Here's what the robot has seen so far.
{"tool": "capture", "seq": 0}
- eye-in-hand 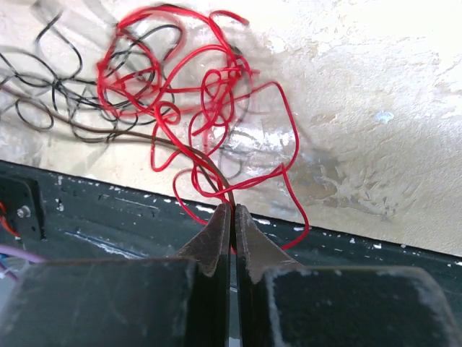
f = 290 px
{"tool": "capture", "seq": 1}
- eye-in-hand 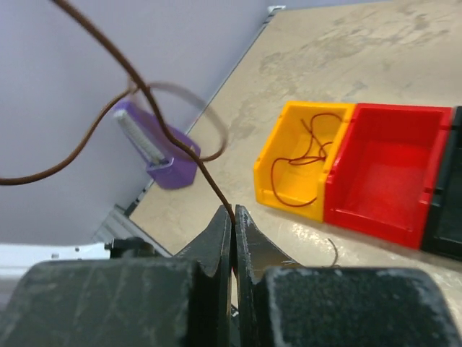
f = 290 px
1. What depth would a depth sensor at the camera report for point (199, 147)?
0.673 m.
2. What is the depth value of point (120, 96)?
0.628 m.
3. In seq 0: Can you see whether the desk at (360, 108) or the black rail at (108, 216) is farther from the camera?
The black rail.
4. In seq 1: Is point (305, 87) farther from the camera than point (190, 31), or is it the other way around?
Point (190, 31).
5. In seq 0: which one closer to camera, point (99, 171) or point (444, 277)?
Point (444, 277).
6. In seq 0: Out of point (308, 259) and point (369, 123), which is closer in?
Point (369, 123).
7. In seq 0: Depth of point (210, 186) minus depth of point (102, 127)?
-0.032 m.
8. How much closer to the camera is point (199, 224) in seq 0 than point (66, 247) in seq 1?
0.161 m.
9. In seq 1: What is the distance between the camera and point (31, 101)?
0.527 m.
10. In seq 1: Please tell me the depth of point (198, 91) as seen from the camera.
0.781 m.
